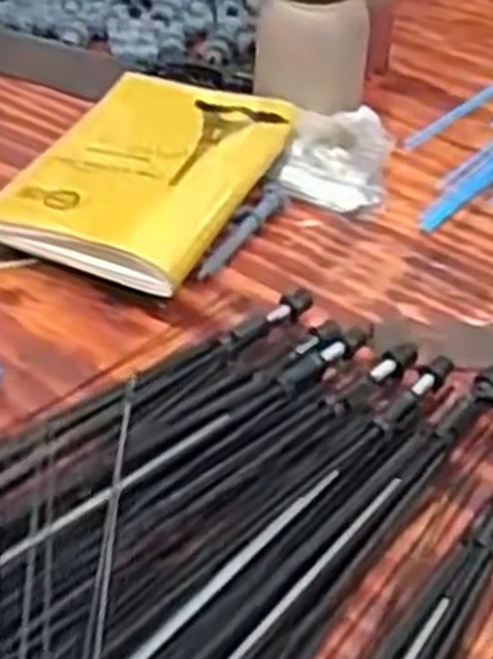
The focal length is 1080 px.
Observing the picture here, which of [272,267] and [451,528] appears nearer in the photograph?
[451,528]

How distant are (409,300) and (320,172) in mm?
124

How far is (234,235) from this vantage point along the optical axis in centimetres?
71.3

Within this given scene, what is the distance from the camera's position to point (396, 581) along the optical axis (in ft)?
1.792

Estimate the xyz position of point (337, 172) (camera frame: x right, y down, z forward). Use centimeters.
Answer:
(6.3, -10.8, 75.5)

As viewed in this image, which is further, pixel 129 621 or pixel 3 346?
pixel 3 346

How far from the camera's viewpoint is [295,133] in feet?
2.509

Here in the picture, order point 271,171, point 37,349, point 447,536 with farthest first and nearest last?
point 271,171 > point 37,349 > point 447,536

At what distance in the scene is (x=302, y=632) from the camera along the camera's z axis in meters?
0.515

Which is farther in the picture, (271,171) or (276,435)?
(271,171)

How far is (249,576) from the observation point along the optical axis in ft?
1.728

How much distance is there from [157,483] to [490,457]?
7.54 inches

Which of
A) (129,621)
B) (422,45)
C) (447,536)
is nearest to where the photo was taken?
(129,621)

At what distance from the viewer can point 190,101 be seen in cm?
77.9

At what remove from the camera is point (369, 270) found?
2.342 ft

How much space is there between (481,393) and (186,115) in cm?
29.3

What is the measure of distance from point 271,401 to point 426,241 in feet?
0.678

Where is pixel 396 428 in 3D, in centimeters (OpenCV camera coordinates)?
(8.2, 5.4, 59.6)

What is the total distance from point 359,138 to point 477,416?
0.746 feet

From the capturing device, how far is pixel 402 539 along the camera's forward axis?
56.0 cm

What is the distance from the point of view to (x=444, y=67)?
91.0 cm

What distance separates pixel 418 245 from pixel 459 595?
0.927 ft

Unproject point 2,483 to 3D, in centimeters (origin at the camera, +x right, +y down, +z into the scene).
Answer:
(-12.7, 8.0, 55.6)
